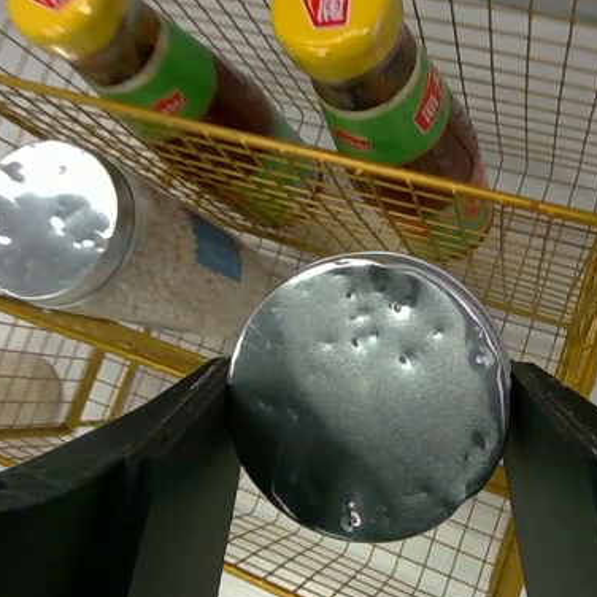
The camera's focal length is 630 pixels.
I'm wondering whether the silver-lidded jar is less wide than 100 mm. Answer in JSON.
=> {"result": true}
